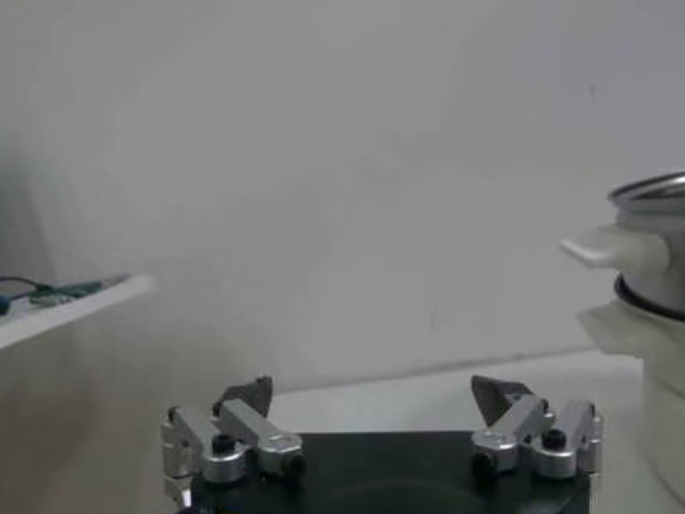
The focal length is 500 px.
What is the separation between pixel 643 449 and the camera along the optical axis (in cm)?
41.2

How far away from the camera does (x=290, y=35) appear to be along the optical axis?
0.650 meters

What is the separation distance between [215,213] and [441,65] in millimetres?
359

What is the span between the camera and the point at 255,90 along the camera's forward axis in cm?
66.9

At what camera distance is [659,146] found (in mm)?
591

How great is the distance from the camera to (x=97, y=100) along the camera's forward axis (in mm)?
713

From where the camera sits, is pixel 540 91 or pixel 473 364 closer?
pixel 540 91

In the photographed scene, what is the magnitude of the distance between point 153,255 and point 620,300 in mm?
611

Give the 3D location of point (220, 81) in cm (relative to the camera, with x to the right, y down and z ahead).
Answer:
(-16.5, -23.6, 67.6)

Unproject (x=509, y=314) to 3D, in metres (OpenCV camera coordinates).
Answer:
(0.221, 0.076, 0.654)

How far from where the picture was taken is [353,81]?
2.113ft

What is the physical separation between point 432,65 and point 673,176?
312mm

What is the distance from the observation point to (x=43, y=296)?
1.730ft

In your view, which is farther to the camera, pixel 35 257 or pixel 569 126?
pixel 35 257

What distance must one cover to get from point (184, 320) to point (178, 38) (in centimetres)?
39.4

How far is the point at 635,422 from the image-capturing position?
457mm

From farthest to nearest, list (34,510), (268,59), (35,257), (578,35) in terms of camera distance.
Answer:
(34,510) → (35,257) → (268,59) → (578,35)

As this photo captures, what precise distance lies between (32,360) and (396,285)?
0.602 metres

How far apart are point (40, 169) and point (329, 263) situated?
460 mm

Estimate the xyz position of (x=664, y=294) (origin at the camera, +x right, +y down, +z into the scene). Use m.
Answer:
(0.203, 0.024, 0.308)

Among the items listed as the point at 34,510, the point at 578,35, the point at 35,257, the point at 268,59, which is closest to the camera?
the point at 578,35

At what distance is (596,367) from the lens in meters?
0.585
